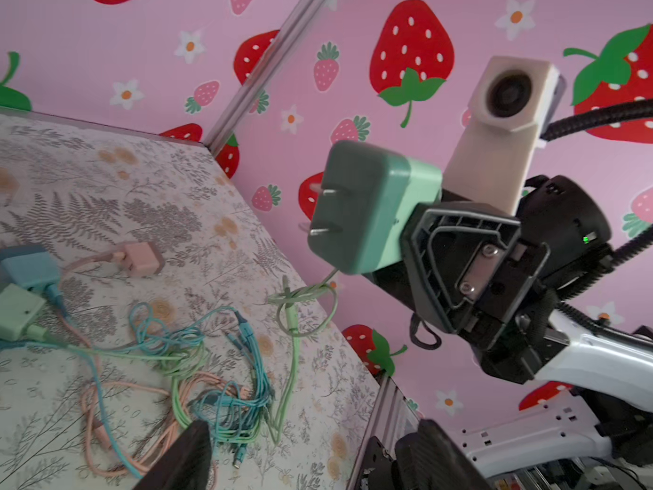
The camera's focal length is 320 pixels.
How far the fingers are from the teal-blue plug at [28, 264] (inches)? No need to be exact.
15 inches

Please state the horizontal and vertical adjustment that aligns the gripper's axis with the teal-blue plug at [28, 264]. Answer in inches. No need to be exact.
12 inches to the left, then 3 inches down

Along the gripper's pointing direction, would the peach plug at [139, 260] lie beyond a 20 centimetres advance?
yes

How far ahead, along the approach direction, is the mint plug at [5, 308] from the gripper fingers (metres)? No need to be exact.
0.17 metres

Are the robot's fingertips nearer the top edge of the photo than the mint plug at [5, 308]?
no

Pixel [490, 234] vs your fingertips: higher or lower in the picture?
higher

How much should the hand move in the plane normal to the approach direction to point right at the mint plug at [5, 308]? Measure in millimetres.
286 millimetres to the left, then 86 millimetres down

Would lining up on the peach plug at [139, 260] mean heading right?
no

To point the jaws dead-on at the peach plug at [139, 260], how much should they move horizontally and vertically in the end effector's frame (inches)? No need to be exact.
9 inches to the left, then 5 inches down

